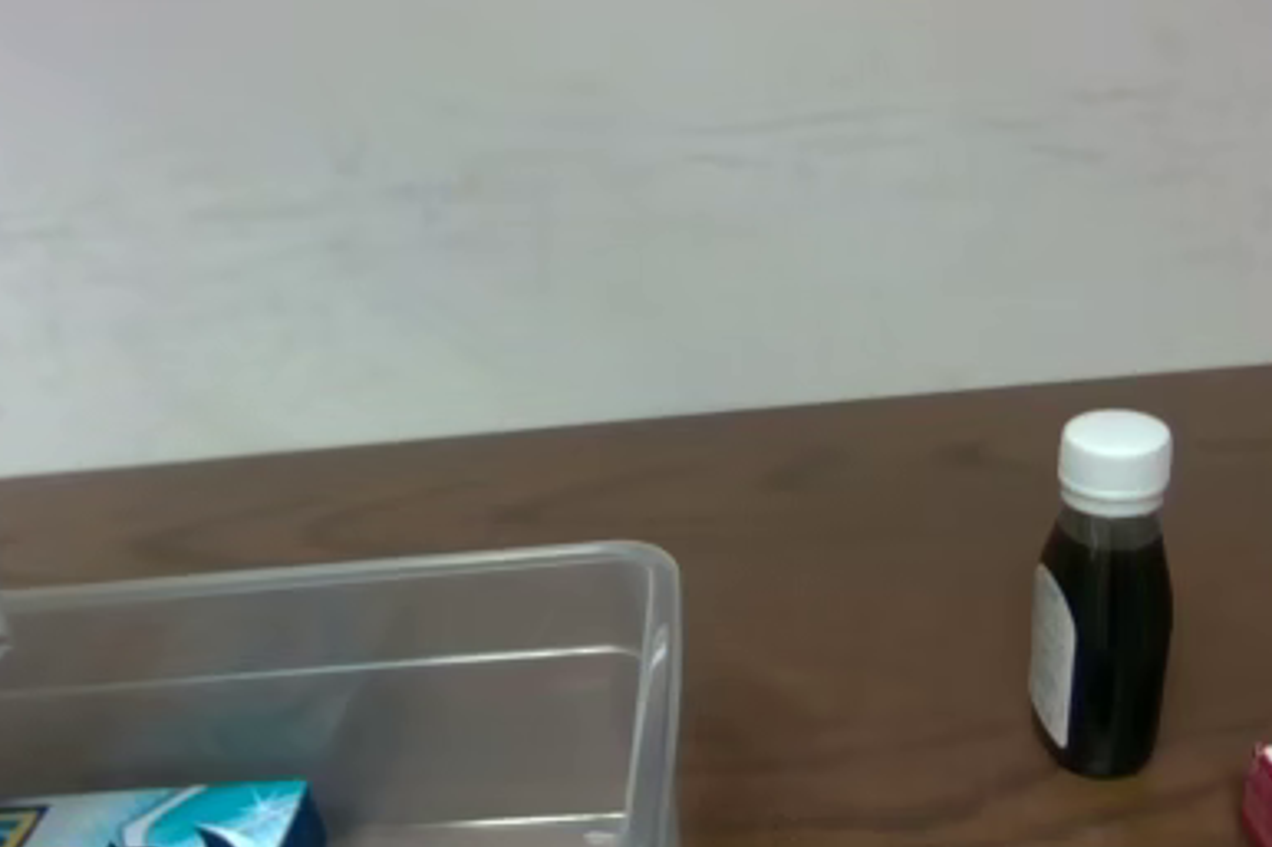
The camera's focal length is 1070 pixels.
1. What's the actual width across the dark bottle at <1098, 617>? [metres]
0.037 m
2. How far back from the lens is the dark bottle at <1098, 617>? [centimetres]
31.1 cm
